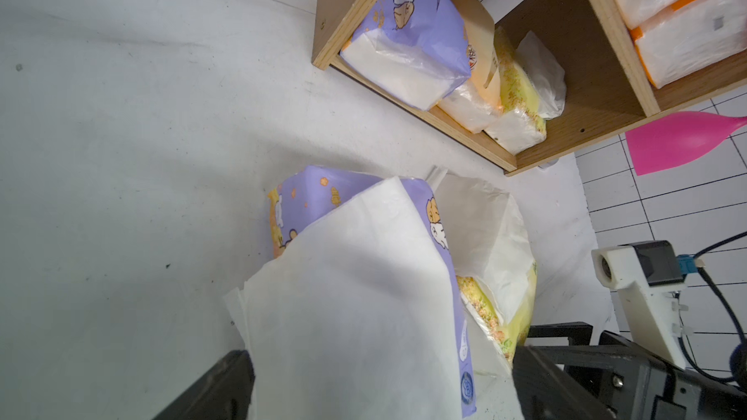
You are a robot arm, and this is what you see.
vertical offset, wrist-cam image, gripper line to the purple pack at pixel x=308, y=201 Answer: Up: 3.0 centimetres
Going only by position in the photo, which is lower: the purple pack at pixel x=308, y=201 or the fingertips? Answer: The fingertips
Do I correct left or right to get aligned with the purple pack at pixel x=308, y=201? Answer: Left
